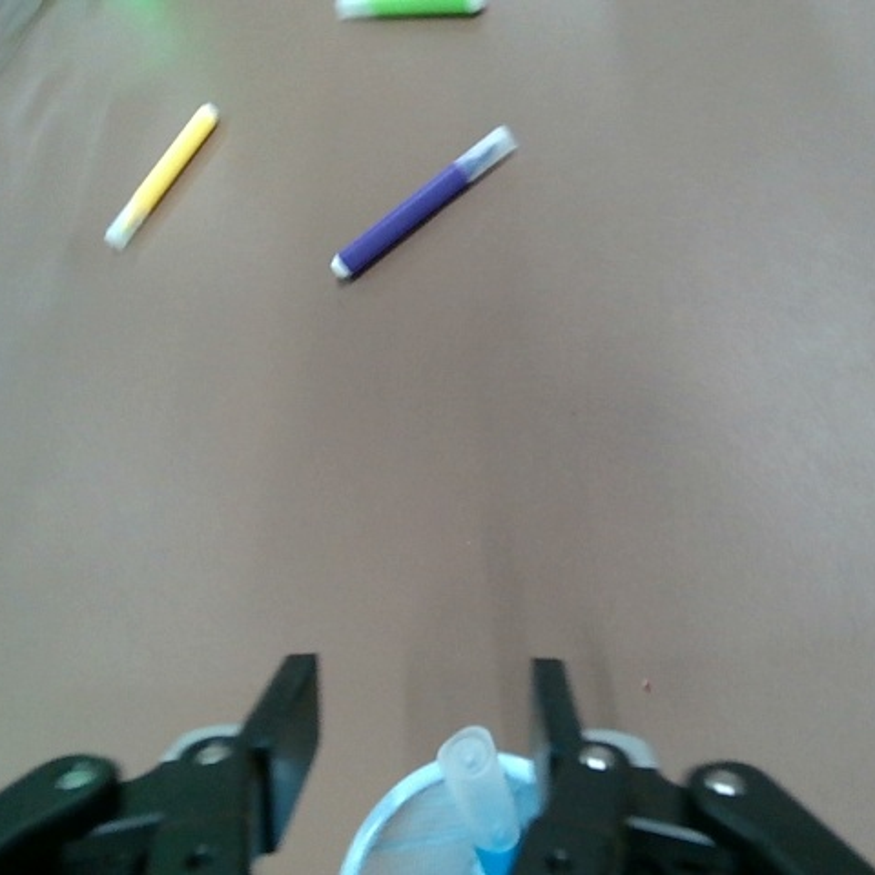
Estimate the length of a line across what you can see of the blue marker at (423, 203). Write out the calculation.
Physical span ≈ 13.3 cm
Endpoints: (336, 273), (511, 135)
Span in pixels = √((511 − 336)² + (273 − 135)²) = 223 px
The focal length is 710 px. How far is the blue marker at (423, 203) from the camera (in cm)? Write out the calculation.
Distance from the camera = focal length × physical span ÷ span in pixels = 710 × 13.3 ÷ 223 = 42.3 cm
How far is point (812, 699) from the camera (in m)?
0.255
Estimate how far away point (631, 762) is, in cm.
11.4
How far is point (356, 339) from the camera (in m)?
0.410
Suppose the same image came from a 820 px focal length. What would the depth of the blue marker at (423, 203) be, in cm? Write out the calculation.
Distance from the camera = focal length × physical span ÷ span in pixels = 820 × 13.3 ÷ 223 = 48.9 cm
